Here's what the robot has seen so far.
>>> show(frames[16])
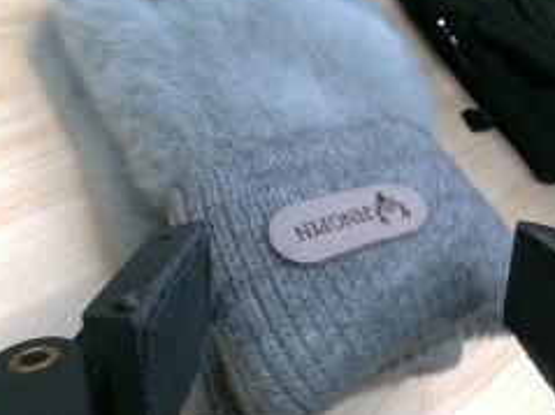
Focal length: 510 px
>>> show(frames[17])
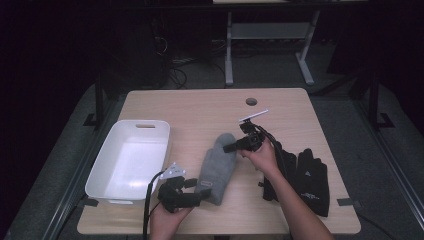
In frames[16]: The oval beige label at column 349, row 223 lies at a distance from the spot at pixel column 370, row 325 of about 2.6 cm.
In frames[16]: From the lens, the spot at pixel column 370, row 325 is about 11.8 cm away.
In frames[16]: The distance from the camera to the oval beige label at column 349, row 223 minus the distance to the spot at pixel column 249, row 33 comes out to -5.8 cm.
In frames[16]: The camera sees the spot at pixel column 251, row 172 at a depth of 13.1 cm.
